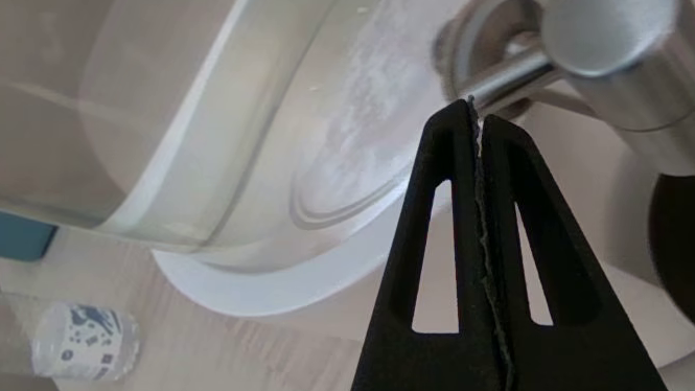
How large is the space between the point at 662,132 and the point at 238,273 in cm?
13.3

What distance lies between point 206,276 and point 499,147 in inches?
5.27

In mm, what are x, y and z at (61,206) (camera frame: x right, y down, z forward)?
(-69, 2, 172)

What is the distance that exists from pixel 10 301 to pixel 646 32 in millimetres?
657

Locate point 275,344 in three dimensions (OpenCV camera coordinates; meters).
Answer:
(-0.056, 0.118, 0.558)

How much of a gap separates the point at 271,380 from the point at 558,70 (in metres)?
0.48

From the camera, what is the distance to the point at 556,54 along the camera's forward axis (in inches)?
4.31

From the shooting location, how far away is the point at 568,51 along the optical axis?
0.11 meters

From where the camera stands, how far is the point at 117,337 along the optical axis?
0.68m

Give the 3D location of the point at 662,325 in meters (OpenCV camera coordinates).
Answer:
(0.131, 0.054, 0.276)

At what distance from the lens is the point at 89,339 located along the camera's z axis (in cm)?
66.6

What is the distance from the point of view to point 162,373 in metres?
0.66

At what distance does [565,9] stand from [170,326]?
61.5 cm

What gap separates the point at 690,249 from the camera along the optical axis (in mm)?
214

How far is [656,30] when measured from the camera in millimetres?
99

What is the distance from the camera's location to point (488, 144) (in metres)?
0.11

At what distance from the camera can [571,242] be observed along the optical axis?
0.318 ft

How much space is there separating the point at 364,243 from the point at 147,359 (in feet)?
1.85
